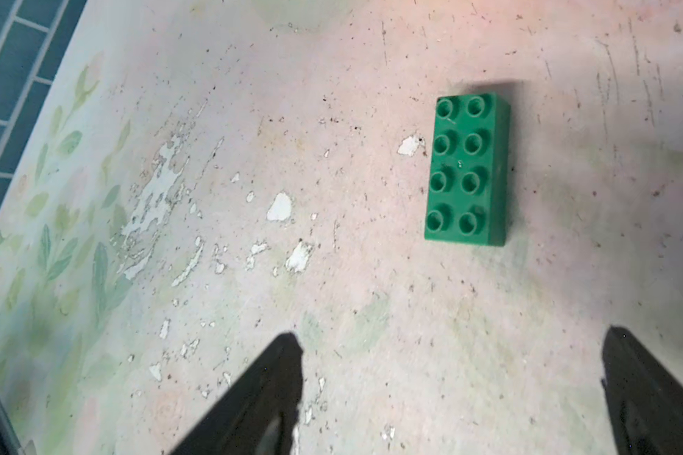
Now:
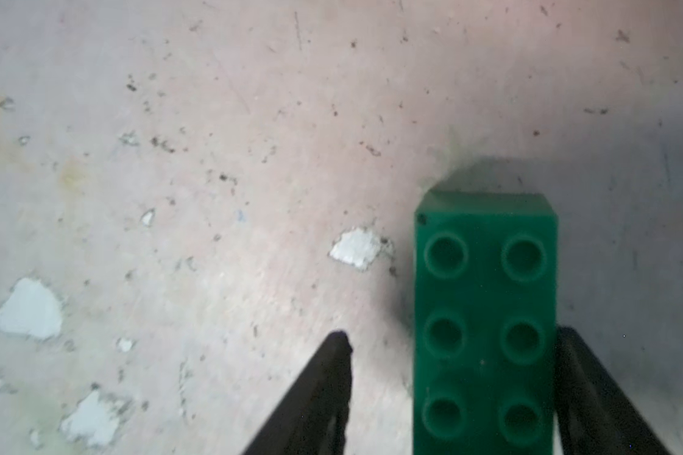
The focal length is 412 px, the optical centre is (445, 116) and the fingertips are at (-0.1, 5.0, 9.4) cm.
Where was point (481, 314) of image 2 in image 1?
[456, 134]
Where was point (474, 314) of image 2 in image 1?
[452, 134]
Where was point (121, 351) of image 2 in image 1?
[312, 220]
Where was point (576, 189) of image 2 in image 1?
[505, 91]
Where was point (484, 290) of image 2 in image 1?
[457, 122]
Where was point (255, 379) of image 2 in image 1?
[365, 222]
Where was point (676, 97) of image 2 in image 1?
[547, 35]
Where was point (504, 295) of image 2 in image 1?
[466, 124]
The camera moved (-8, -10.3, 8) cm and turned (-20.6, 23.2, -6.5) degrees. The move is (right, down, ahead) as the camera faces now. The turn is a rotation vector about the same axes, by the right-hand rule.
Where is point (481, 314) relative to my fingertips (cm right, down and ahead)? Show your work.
In image 1: (456, 134)
Lens distortion: small
Corrected for the turn = (456, 134) rotated by (20.6, -23.2, 6.5) degrees = (282, -35)
Disparity in y = -35 − 314 = -349 px
Pixels from centre = -35 − 116 = -151 px
Depth = (focal length × move down − pixels from centre × move ahead) / disparity = (412 × (-10.3) − (-151) × 8) / (-349) = (-4243.6 − (-1208)) / (-349) = -3035.6 / (-349) = 8.7 cm
Right of the camera ≈ 0.8 cm
Down from the camera ≈ 3.9 cm
Offset = (right, down, depth) − fingertips = (0.8, 3.9, 8.7) − (-0.1, 5.0, 9.4) = (0.9, -1.1, -0.7) cm
Between the fingers? maybe
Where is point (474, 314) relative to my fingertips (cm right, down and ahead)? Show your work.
In image 1: (452, 134)
Lens distortion: small
Corrected for the turn = (452, 134) rotated by (20.6, -23.2, 6.5) degrees = (277, -35)
Disparity in y = -35 − 314 = -349 px
Pixels from centre = -35 − 116 = -151 px
Depth = (focal length × move down − pixels from centre × move ahead) / disparity = (412 × (-10.3) − (-151) × 8) / (-349) = (-4243.6 − (-1208)) / (-349) = -3035.6 / (-349) = 8.7 cm
Right of the camera ≈ 0.6 cm
Down from the camera ≈ 3.9 cm
Offset = (right, down, depth) − fingertips = (0.6, 3.9, 8.7) − (-0.1, 5.0, 9.4) = (0.7, -1.1, -0.7) cm
Between the fingers? maybe
